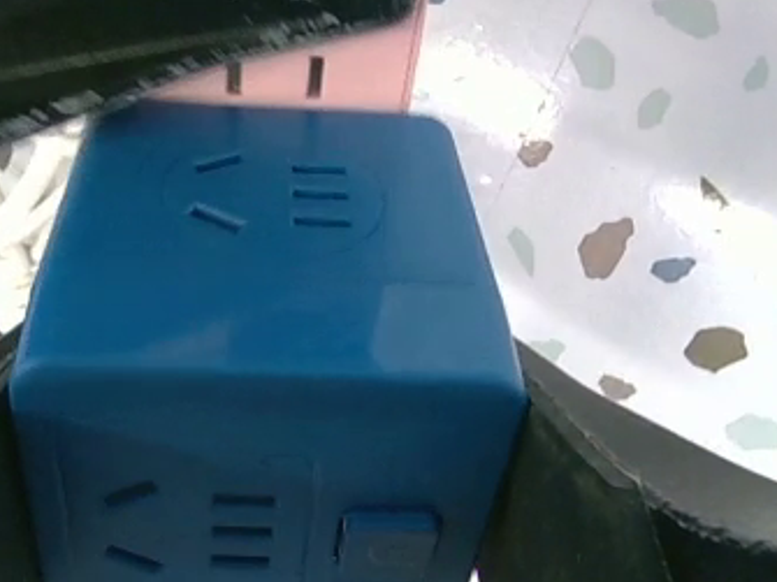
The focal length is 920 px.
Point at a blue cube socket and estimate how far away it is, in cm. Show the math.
Pixel: (265, 348)
Opposite edges: (13, 371), (520, 384)
Apparent span = sqrt((520 - 13)^2 + (384 - 371)^2) = 507 px
True span ≈ 5.6 cm
Depth = focal length * true span / apparent span = 920 * 5.6 / 507 = 10.2 cm
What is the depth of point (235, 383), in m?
0.100
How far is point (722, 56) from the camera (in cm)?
23.0
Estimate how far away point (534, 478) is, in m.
0.100
